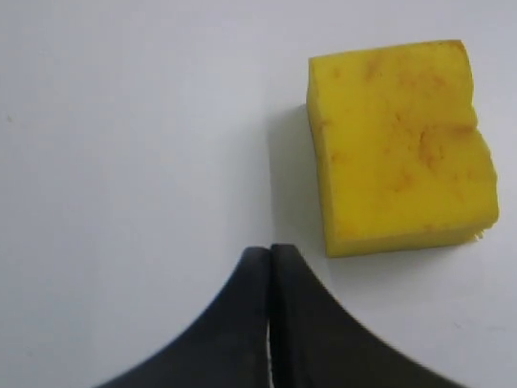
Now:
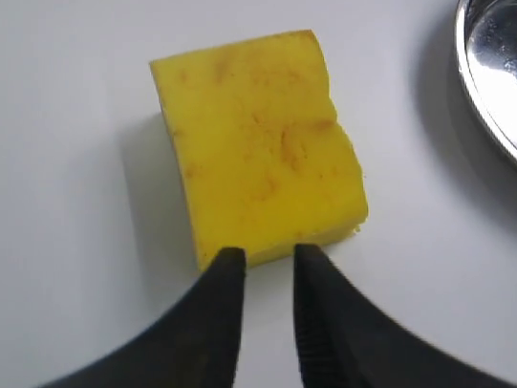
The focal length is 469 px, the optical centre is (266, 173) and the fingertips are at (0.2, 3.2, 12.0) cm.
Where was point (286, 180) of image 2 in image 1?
[421, 176]
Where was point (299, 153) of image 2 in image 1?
[436, 153]
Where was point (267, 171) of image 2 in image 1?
[403, 166]
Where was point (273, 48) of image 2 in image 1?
[422, 54]
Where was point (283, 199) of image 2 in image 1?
[416, 193]
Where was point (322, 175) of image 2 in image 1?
[457, 176]
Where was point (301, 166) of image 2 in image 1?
[437, 166]
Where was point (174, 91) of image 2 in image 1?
[327, 85]
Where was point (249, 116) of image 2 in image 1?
[392, 114]
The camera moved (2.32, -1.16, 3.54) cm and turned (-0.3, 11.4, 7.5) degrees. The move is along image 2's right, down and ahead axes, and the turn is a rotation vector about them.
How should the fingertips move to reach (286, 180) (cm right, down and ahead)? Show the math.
Same point in image 1: (421, 176)
Lens distortion: small
With the camera's turn undone = (421, 176) rotated by (0.3, -11.4, -7.5) degrees = (322, 160)
Parallax in x = 322 - 286 = 36 px
Pixels from centre = 322 - 266 = 56 px
Depth = (focal length · move right - pixels from centre · move ahead) / parallax = (469 · 2.32 - 56 · 3.54) / 36 = (1088.08 - 198.24) / 36 = 889.84 / 36 = 24.7 cm
Right of the camera = (x - centre x) · depth / focal length = (286 - 266) · 24.7 / 469 = 1.1 cm
Down from the camera = (y - centre y) · depth / focal length = (180 - 173) · 24.7 / 469 = 0.4 cm
Offset = (right, down, depth) - fingertips = (1.1, 0.4, 24.7) - (0.2, 3.2, 12.0) = (0.9, -2.8, 12.7) cm
Would the fingertips close on that exact spot? no
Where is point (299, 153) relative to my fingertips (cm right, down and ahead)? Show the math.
Same point in image 1: (436, 153)
Lens distortion: small
With the camera's turn undone = (436, 153) rotated by (0.3, -11.4, -7.5) degrees = (333, 137)
Parallax in x = 333 - 299 = 34 px
Pixels from centre = 333 - 266 = 67 px
Depth = (focal length · move right - pixels from centre · move ahead) / parallax = (469 · 2.32 - 67 · 3.54) / 34 = (1088.08 - 237.18) / 34 = 850.9 / 34 = 25.0 cm
Right of the camera = (x - centre x) · depth / focal length = (299 - 266) · 25.0 / 469 = 1.8 cm
Down from the camera = (y - centre y) · depth / focal length = (153 - 173) · 25.0 / 469 = -1.1 cm
Offset = (right, down, depth) - fingertips = (1.8, -1.1, 25.0) - (0.2, 3.2, 12.0) = (1.6, -4.3, 13.0) cm
Would the fingertips close on that exact spot? no
